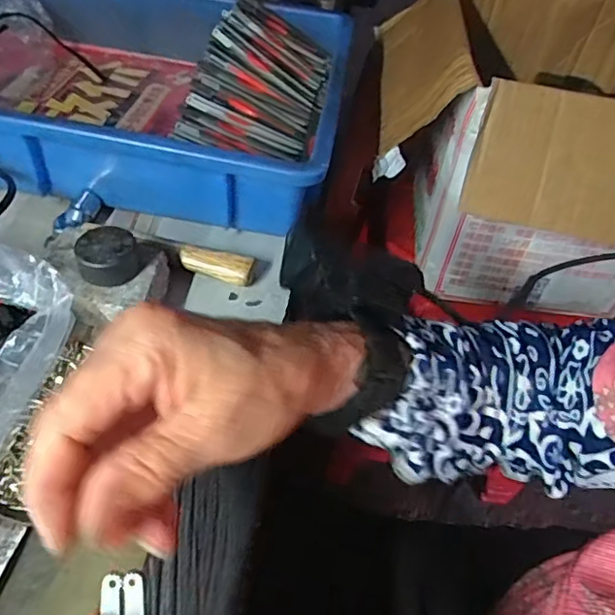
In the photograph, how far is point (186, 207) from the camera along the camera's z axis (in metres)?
0.450

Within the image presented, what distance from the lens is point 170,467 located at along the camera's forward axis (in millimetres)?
190

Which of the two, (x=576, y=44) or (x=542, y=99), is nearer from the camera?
(x=542, y=99)

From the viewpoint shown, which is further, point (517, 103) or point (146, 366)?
point (517, 103)

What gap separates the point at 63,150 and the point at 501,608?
1.481 feet

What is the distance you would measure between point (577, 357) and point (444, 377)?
9.9cm

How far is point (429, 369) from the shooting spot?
27.7cm

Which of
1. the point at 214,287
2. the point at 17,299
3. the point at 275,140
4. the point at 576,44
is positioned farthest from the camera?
the point at 576,44

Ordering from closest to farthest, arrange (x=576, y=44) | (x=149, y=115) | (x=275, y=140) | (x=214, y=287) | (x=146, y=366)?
1. (x=146, y=366)
2. (x=214, y=287)
3. (x=275, y=140)
4. (x=149, y=115)
5. (x=576, y=44)

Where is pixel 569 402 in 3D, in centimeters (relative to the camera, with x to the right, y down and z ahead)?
(14.8, 5.3, 32.0)

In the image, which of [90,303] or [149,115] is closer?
[90,303]

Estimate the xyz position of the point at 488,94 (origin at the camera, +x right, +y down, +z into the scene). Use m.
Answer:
(0.144, -0.169, 0.453)

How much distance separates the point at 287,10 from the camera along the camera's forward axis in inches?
23.48

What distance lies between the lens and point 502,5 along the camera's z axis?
2.176 ft

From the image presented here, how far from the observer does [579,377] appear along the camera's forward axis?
1.049 feet

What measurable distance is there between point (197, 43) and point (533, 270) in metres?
0.441

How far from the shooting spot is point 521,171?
45.4 centimetres

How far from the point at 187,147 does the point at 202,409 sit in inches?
9.91

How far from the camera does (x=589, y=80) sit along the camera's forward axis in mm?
691

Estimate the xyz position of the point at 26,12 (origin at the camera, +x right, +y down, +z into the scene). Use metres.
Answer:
(-0.293, -0.308, 0.594)

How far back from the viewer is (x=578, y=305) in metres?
0.603

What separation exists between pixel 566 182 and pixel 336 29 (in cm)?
29.4

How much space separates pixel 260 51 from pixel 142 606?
0.464 meters
